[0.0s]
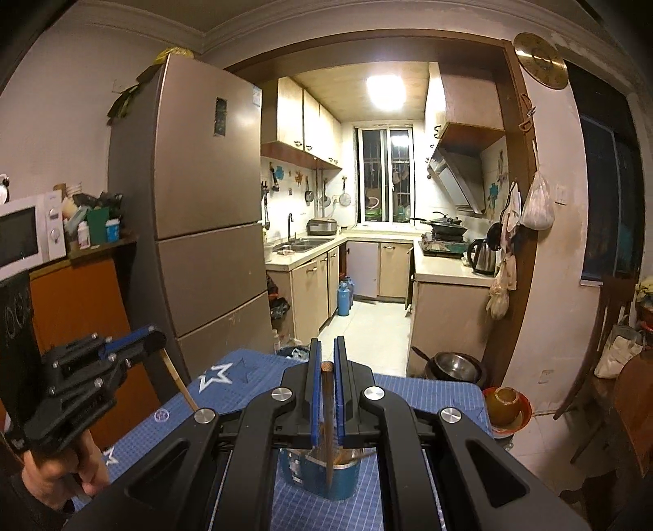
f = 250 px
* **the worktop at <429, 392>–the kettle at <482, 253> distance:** 1125mm
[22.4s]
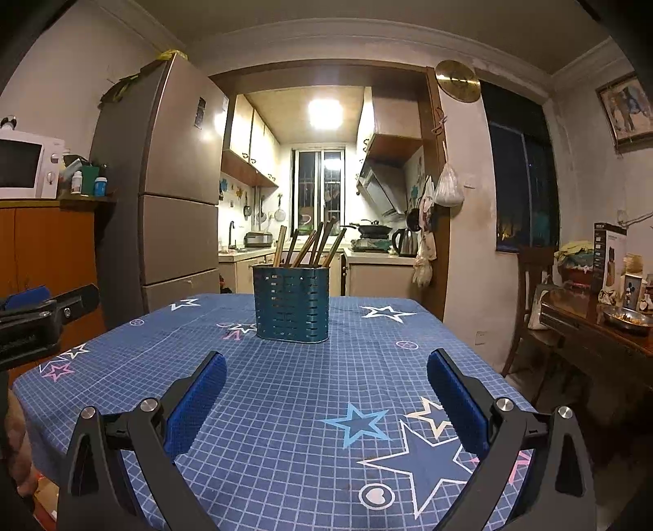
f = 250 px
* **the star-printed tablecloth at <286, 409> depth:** 262mm
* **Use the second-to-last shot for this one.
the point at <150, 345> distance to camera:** 153mm
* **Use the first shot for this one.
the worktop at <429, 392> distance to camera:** 556mm
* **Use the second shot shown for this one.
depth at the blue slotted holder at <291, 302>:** 452mm
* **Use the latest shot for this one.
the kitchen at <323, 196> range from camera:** 3594mm
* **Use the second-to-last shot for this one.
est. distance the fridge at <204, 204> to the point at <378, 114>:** 2710mm
